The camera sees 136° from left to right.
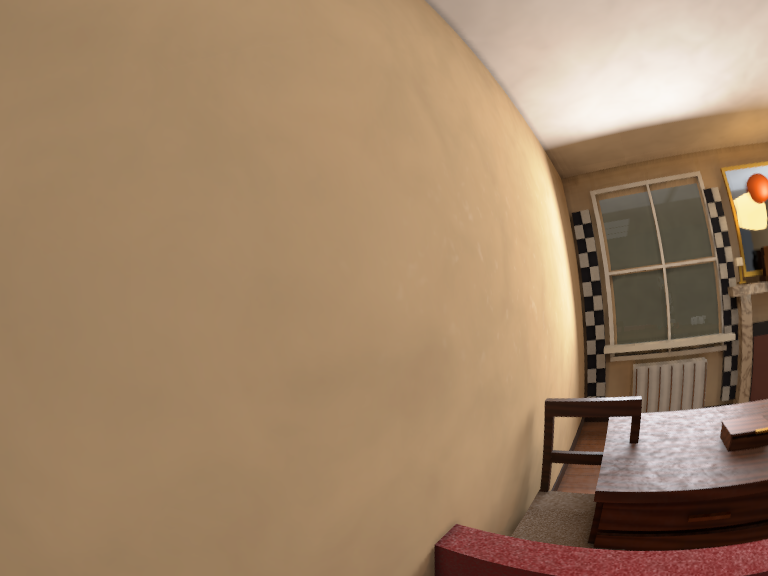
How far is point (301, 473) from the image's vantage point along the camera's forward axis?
17.47 inches

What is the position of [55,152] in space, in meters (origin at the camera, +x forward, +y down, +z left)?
(0.218, -0.164, 0.397)

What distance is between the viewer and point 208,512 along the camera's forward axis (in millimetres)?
318

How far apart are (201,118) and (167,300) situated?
270 millimetres

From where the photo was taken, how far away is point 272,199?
0.470m

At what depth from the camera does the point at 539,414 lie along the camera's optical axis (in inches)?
58.16

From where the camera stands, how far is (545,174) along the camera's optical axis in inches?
95.58

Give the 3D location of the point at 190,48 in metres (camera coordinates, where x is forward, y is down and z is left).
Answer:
(0.353, -0.388, 0.313)

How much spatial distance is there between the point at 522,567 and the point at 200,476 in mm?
745

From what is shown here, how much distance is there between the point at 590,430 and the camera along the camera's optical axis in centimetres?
281.3

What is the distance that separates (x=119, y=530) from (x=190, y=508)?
109 millimetres

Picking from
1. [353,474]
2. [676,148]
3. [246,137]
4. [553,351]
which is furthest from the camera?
[676,148]

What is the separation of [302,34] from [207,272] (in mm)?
560

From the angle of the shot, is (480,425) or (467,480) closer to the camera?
(467,480)

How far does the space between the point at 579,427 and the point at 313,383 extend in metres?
3.405

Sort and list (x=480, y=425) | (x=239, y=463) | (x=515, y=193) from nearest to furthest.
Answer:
(x=239, y=463) < (x=480, y=425) < (x=515, y=193)

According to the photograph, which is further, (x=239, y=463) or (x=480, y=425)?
(x=480, y=425)

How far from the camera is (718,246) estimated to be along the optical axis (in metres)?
2.053

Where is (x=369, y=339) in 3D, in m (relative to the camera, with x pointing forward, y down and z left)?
(0.599, 0.096, 0.027)

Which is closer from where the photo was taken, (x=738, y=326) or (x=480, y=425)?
(x=480, y=425)

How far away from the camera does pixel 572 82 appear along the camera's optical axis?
1.659m

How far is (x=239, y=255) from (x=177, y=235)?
0.095 m

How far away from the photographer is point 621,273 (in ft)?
9.482
